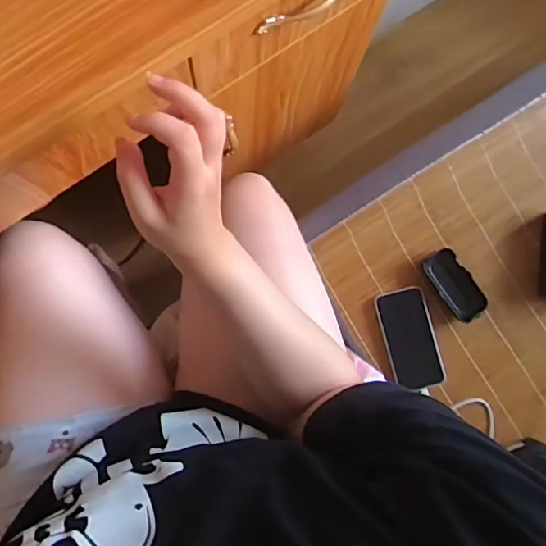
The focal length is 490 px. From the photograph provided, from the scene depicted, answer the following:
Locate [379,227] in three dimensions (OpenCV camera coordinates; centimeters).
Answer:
(15.9, -6.8, 73.4)

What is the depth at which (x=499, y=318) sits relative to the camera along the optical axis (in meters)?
0.745

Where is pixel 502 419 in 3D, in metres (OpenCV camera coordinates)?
(0.346, 0.221, 0.743)

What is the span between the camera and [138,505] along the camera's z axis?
0.358 m

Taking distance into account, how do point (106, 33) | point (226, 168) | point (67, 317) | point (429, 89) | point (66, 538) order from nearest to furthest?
point (66, 538) → point (106, 33) → point (67, 317) → point (226, 168) → point (429, 89)

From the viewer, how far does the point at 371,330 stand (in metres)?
0.733

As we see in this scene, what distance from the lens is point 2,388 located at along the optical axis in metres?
0.542

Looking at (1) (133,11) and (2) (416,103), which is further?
(2) (416,103)

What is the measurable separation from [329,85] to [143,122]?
0.539 m

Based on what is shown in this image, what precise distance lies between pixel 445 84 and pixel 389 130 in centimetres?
17.7

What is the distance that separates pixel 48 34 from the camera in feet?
1.262

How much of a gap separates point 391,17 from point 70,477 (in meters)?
1.035

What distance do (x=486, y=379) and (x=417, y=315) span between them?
146 millimetres

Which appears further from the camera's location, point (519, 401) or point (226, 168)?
point (226, 168)

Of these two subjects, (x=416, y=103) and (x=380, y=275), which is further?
(x=416, y=103)

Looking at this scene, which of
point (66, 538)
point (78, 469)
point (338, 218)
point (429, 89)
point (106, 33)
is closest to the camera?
point (66, 538)

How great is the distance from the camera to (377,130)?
1.344 m

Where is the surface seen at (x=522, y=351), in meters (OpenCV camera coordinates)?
(0.380, 0.119, 0.750)

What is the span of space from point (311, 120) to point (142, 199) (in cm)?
60.7

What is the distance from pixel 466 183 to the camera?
2.598ft

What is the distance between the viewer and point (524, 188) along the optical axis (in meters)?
0.757

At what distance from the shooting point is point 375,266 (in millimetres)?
742

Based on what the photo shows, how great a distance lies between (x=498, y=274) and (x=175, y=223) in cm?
56.9
